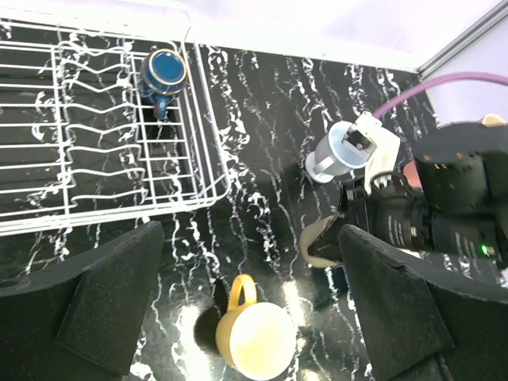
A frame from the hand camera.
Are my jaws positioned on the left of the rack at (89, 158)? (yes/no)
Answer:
no
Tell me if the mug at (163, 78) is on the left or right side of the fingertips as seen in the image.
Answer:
left
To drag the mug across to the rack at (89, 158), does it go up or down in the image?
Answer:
down
